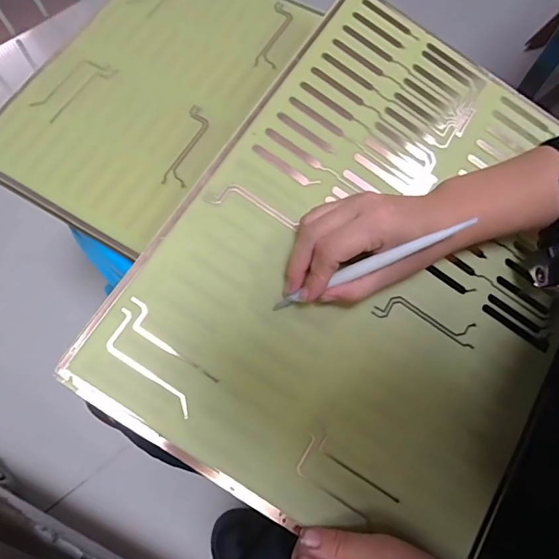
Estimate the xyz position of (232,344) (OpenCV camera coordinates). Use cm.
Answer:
(-3.5, 4.8, 32.9)

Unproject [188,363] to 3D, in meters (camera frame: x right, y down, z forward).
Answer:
(-0.065, 0.060, 0.318)

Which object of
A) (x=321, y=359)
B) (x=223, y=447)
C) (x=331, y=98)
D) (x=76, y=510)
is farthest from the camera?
(x=76, y=510)

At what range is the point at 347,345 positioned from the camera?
1.153 feet

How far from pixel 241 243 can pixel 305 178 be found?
0.08 m

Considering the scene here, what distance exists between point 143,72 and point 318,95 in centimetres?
18.5

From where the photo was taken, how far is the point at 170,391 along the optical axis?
1.020 feet

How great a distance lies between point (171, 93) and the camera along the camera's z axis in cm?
43.8

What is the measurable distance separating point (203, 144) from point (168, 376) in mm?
223

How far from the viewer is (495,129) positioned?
0.62 metres

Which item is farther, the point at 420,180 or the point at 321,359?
the point at 420,180

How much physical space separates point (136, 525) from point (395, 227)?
0.70 meters

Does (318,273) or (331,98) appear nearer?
(318,273)

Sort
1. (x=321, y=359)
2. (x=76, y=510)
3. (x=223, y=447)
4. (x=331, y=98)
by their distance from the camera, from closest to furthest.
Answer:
(x=223, y=447), (x=321, y=359), (x=331, y=98), (x=76, y=510)

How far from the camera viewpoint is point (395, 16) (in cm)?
42.3

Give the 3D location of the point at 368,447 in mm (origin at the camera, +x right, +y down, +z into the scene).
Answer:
(66, 125, 337)

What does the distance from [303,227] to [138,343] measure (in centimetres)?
14.3

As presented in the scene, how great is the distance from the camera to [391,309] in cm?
36.3

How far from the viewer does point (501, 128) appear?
620mm

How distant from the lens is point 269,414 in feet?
1.07

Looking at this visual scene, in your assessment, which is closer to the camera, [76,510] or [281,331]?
[281,331]

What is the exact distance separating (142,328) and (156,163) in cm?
17.3

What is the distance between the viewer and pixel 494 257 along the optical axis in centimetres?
39.5
